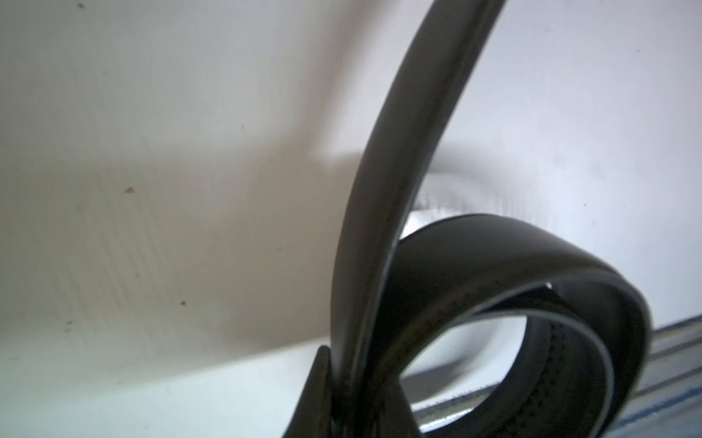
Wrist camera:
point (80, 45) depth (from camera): 7.5 centimeters.
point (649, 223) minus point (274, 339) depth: 2.8 centimeters.
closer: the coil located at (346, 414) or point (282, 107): The coil located at (346, 414).
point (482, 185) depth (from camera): 11.3 centimeters.
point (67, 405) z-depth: 10.3 centimeters.
